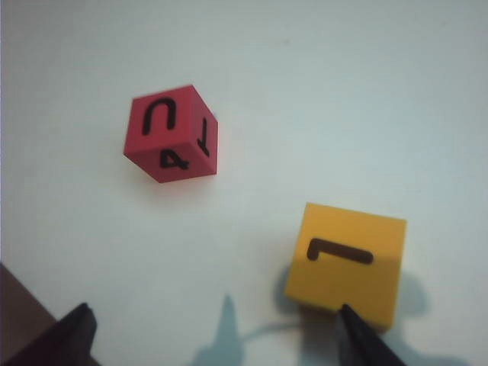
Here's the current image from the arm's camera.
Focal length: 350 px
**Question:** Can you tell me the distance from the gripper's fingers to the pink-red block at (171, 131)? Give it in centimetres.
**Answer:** 16.8

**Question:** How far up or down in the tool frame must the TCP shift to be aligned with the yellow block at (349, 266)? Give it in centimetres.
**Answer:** 4.2 down

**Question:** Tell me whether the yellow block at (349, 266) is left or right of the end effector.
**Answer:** right

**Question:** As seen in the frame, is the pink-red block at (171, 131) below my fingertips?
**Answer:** no

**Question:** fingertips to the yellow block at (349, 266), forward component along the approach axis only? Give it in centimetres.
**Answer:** 6.2

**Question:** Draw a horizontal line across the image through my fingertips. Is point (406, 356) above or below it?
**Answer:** below

